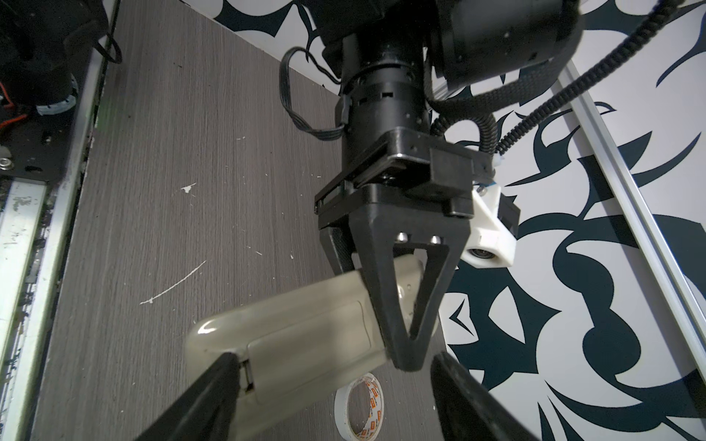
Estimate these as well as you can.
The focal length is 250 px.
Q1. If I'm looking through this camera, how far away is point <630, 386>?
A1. About 442 millimeters

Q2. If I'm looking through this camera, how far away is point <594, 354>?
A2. About 478 millimeters

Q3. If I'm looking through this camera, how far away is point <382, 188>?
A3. About 118 millimeters

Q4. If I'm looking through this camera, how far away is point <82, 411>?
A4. About 226 millimeters

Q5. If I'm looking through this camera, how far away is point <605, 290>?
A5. About 477 millimeters

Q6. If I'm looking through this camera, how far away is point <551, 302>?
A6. About 532 millimeters

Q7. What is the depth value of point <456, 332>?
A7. About 661 millimeters

